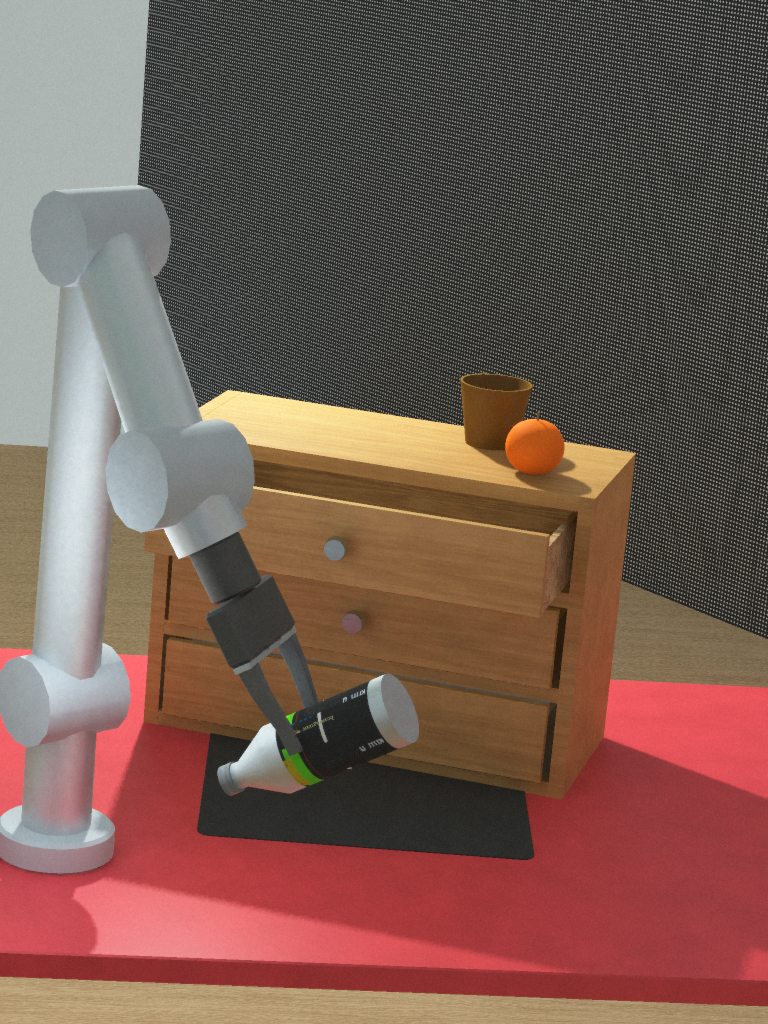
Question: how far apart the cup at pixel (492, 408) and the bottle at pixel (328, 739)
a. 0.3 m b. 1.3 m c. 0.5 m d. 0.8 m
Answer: d. 0.8 m

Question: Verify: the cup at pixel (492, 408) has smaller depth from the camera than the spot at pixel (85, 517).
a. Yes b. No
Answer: b. No

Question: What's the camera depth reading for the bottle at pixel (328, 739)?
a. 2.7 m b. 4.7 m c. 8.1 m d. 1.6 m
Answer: a. 2.7 m

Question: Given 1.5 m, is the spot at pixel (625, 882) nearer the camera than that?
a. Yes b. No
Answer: b. No

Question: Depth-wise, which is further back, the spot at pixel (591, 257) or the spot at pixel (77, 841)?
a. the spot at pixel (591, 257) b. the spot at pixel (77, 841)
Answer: a. the spot at pixel (591, 257)

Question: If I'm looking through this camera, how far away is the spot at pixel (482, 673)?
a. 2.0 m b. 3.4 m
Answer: b. 3.4 m

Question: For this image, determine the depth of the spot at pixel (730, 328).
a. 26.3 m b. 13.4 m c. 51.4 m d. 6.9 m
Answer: d. 6.9 m

